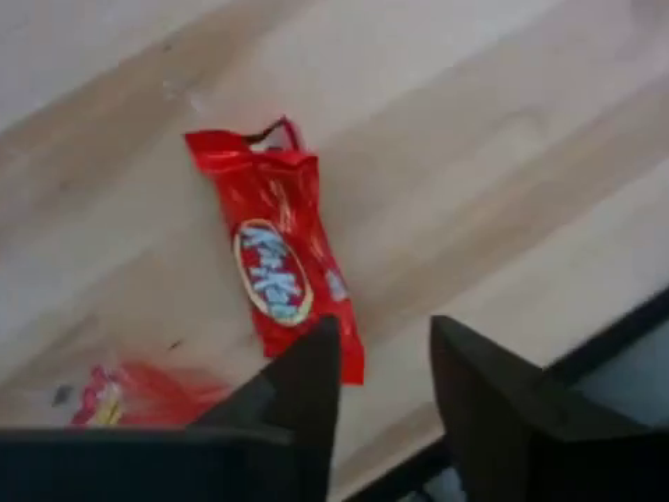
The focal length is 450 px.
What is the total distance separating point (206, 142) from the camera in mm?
131

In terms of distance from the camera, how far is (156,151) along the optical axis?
0.429 feet

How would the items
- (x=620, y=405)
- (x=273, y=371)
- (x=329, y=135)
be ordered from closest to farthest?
(x=273, y=371) → (x=329, y=135) → (x=620, y=405)

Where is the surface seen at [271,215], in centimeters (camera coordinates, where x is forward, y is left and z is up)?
(13.5, 1.9, 1.1)

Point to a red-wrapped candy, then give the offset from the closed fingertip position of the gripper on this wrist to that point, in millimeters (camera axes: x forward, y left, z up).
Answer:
(272, 258), offset (29, 32, 18)

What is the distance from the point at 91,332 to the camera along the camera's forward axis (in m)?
0.145

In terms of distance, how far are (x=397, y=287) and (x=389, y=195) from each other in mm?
36

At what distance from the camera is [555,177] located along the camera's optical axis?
6.63 inches

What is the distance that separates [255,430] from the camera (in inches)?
2.24

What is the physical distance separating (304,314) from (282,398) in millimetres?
79

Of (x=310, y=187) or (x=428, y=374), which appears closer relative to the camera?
(x=310, y=187)

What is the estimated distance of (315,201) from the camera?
0.137 meters

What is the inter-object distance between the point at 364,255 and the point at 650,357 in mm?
167

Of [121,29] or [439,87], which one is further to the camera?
[439,87]

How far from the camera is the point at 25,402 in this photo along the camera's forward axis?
0.487 ft

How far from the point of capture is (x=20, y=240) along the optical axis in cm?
13.0

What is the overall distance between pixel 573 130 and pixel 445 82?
56 mm

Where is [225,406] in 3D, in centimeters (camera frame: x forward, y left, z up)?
(6.5, 1.6, -2.2)
